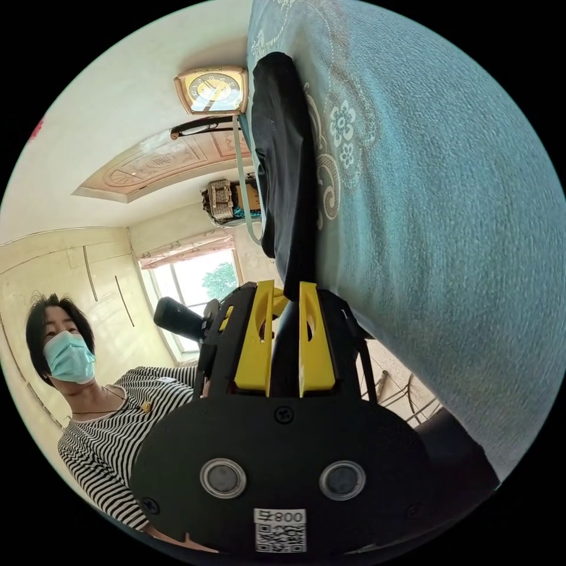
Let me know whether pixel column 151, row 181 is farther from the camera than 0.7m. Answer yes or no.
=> yes
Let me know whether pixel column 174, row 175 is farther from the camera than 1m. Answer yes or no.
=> yes
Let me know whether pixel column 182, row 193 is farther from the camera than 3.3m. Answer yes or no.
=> no
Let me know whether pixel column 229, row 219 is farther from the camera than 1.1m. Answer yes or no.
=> yes
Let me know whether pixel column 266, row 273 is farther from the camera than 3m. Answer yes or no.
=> yes
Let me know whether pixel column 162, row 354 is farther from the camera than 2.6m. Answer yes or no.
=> yes
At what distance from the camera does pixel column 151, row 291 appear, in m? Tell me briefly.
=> 3.34m.
